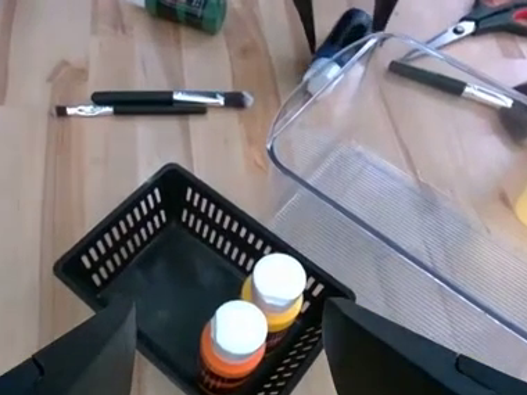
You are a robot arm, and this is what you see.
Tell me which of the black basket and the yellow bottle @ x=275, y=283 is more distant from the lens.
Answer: black basket
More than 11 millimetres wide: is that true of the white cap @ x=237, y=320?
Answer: Yes
